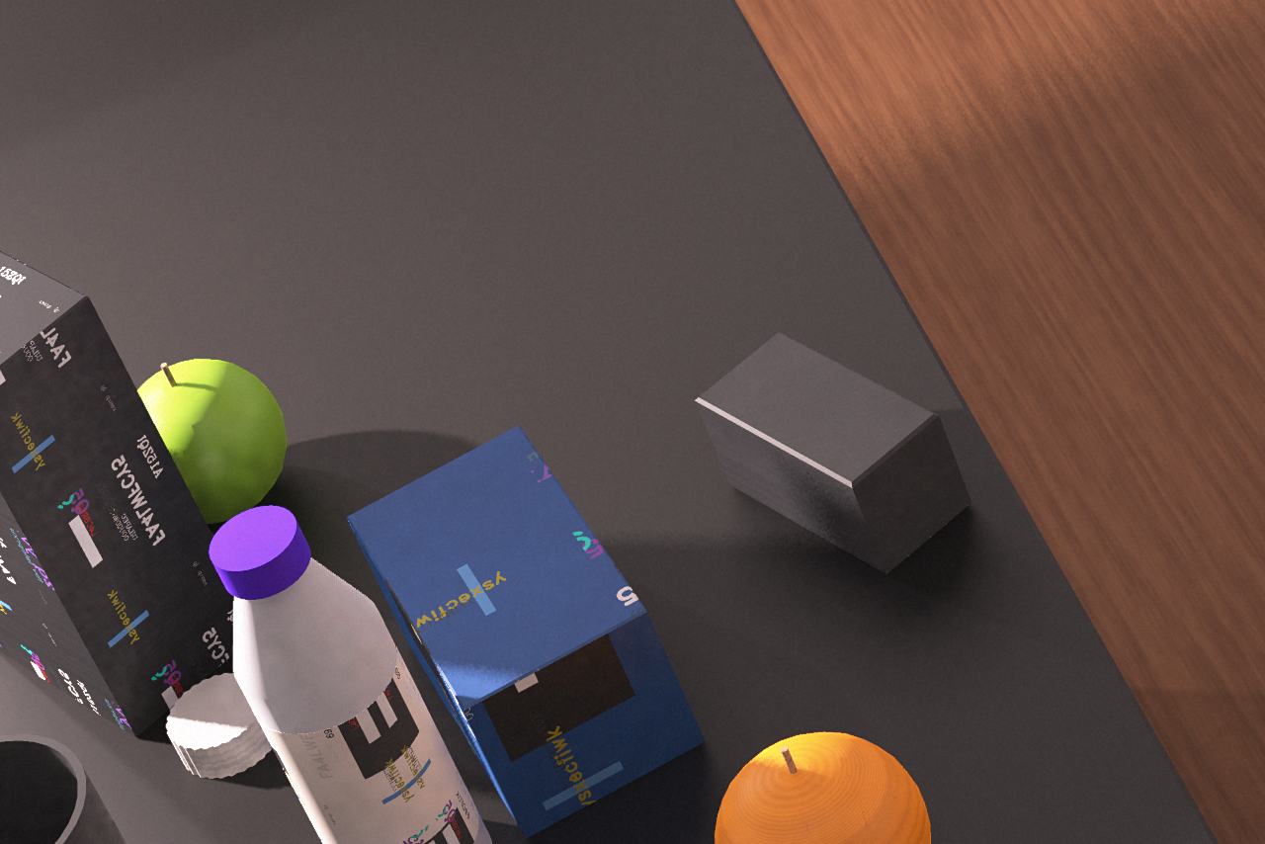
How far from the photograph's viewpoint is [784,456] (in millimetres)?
1624

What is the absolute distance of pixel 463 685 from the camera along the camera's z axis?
1.548 metres

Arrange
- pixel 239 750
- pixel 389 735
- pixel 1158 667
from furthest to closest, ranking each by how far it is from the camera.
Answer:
1. pixel 1158 667
2. pixel 239 750
3. pixel 389 735

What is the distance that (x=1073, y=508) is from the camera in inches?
105.18

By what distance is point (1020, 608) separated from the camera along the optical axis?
1.586 metres

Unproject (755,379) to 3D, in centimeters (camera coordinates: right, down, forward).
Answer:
(4.4, -1.5, 165.3)

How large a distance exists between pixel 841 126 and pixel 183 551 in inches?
55.27

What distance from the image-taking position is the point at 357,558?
1723 mm

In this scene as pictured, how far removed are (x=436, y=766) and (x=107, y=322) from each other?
40.9 cm

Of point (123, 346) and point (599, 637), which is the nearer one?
point (599, 637)

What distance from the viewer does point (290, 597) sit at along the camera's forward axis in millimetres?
1489

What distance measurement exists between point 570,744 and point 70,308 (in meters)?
0.232

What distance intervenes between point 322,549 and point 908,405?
0.248 meters

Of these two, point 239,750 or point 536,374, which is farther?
point 536,374

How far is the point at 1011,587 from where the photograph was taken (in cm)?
159.5

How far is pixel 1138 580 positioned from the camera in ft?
8.559

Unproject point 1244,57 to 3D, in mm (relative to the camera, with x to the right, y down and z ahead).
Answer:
(387, -230, 2938)
